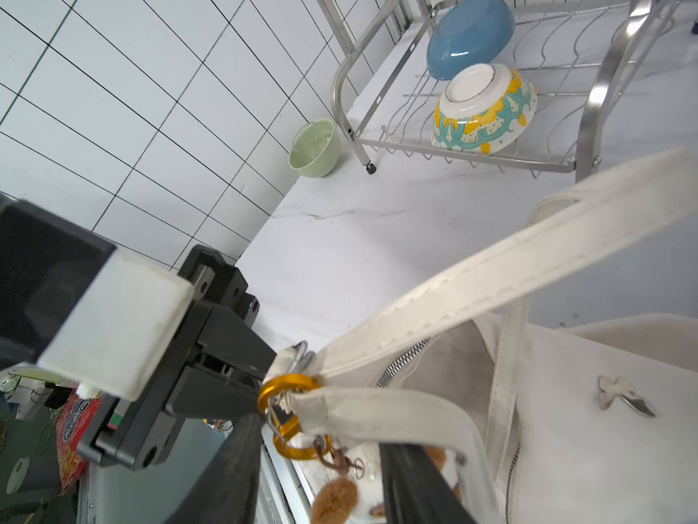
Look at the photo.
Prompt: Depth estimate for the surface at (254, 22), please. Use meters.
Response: About 0.535 m.

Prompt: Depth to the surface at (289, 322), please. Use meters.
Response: About 0.506 m.

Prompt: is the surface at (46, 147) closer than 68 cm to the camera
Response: Yes.

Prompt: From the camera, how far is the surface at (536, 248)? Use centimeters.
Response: About 7.3 cm.

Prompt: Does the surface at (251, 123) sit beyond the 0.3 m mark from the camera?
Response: Yes.

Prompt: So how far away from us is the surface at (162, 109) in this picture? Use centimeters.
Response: About 50.1 cm.

